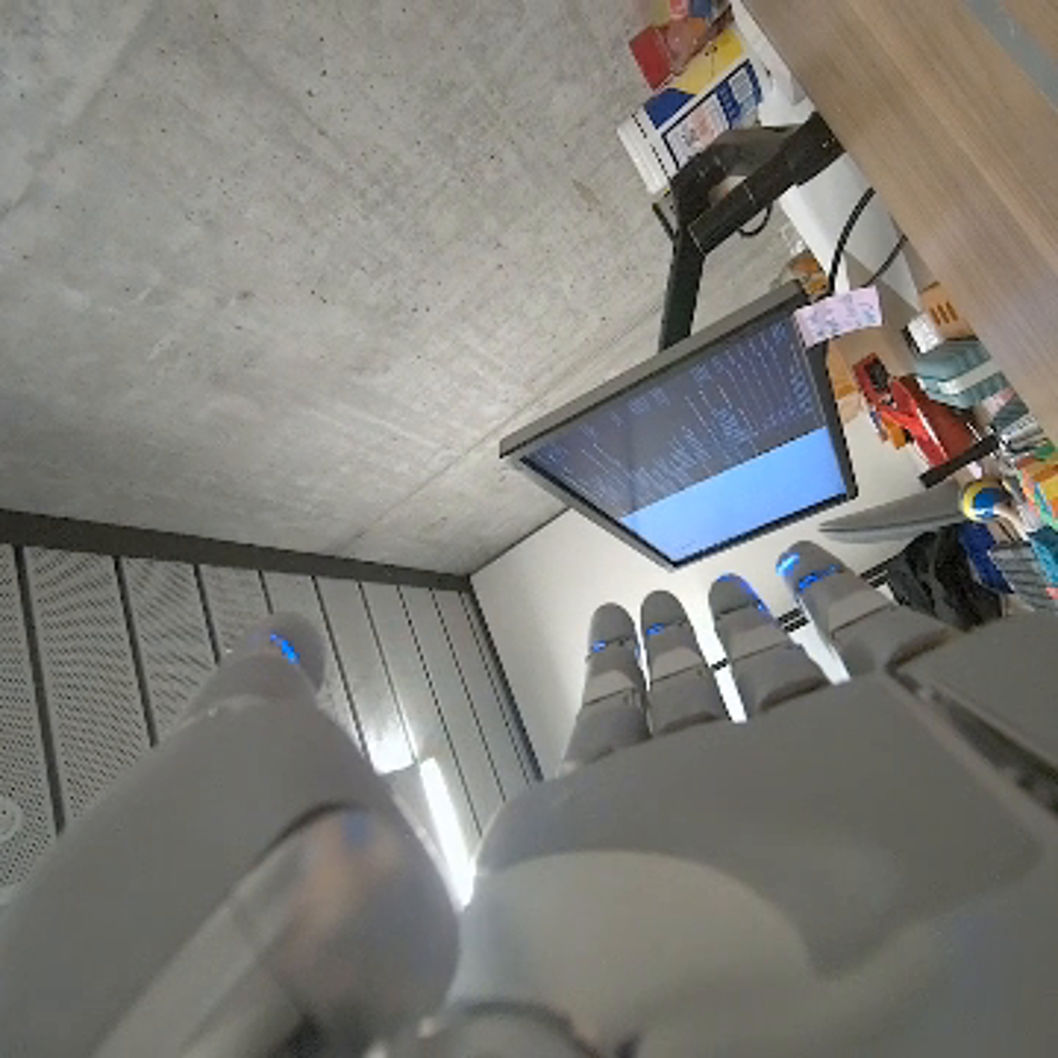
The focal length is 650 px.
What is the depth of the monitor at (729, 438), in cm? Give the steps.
Actual size ≈ 36.2 cm
Endpoints: (584, 515), (829, 386)
Size in pixels = √((829 − 584)² + (515 − 386)²) = 277 px
Depth = focal length × actual size / size in pixels = 650 × 36.2 / 277 = 84.9 cm
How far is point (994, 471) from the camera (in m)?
0.91
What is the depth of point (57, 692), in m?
1.33
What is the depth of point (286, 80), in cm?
91.9
